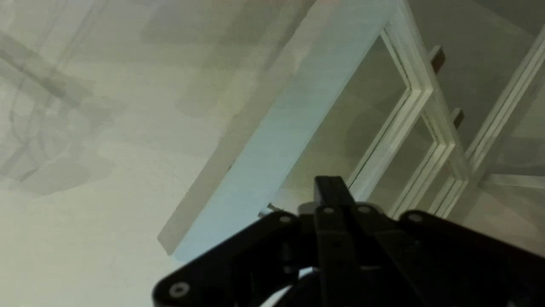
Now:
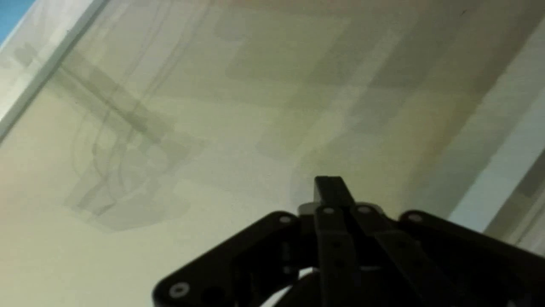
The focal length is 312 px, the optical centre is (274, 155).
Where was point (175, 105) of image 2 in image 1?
[93, 70]
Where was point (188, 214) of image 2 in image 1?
[114, 173]
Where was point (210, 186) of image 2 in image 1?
[134, 146]
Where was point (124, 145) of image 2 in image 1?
[43, 111]
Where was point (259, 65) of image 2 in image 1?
[174, 28]
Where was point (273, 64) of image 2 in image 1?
[188, 27]
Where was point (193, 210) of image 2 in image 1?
[119, 170]
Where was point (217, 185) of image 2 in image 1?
[141, 144]
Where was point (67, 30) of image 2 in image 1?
out of view
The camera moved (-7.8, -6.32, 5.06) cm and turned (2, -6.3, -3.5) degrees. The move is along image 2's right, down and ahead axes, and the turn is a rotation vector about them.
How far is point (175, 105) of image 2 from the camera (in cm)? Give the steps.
Match in image 1: (93, 70)
Lens distortion: small
Corrected for the turn = (93, 70) rotated by (-2, 6.3, 3.5) degrees = (142, 77)
Shift in x = 142 − 175 = -33 px
Pixels from centre = 142 − 274 = -132 px
Depth = (focal length × move right − pixels from centre × move ahead) ÷ shift = (312 × (-7.8) − (-132) × 5.06) ÷ (-33) = (-2433.6 − (-667.92)) ÷ (-33) = -1765.68 ÷ (-33) = 53.5 cm
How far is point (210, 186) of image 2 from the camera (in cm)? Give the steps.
Match in image 1: (134, 146)
Lens distortion: small
Corrected for the turn = (134, 146) rotated by (-2, 6.3, 3.5) degrees = (174, 150)
Shift in x = 174 − 210 = -36 px
Pixels from centre = 174 − 274 = -100 px
Depth = (focal length × move right − pixels from centre × move ahead) ÷ shift = (312 × (-7.8) − (-100) × 5.06) ÷ (-36) = (-2433.6 − (-506)) ÷ (-36) = -1927.6 ÷ (-36) = 53.5 cm
